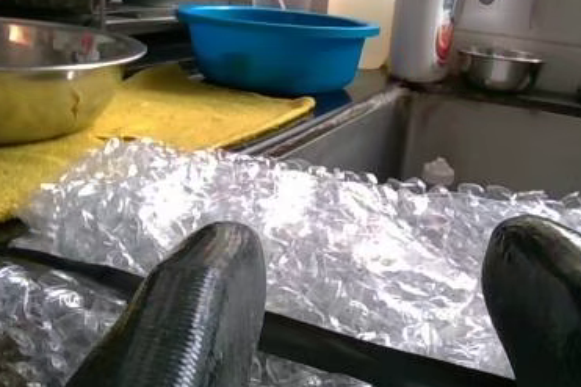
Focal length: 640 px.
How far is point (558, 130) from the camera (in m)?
0.570
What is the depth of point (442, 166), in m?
0.575
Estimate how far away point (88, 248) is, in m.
0.180
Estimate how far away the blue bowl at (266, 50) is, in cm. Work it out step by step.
True size ≈ 12.9 cm
Edge pixels: (193, 43), (358, 60)
Size in the image = √((358 - 193)² + (60 - 43)²) = 166 px
Depth = focal length · true size / size in the image = 640 · 12.9 / 166 = 49.7 cm
